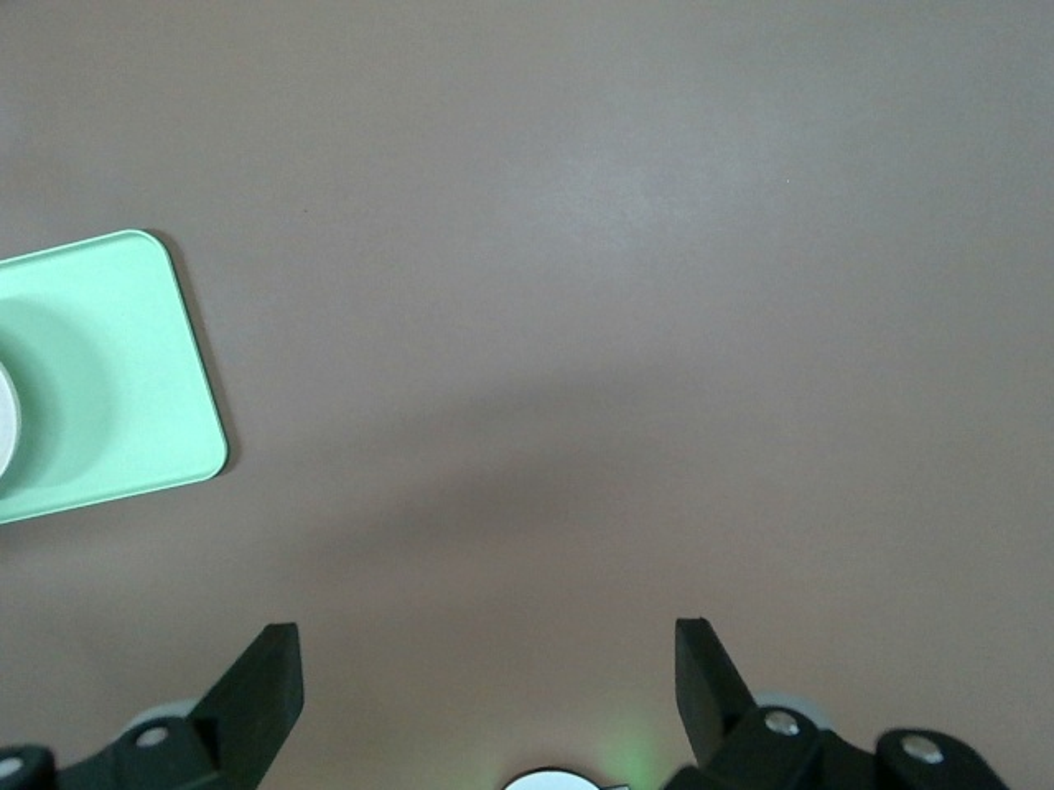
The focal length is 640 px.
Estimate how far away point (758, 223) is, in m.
0.607
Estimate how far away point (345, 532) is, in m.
0.689
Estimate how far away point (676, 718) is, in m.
0.707
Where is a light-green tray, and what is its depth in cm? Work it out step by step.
Position in the image: (101, 357)
Endpoints: (63, 247), (116, 498)
Apparent size = sqrt((116 - 63)^2 + (498 - 247)^2) = 257 px
Actual size ≈ 27.0 cm
Depth = focal length * actual size / apparent size = 640 * 27.0 / 257 = 67.2 cm
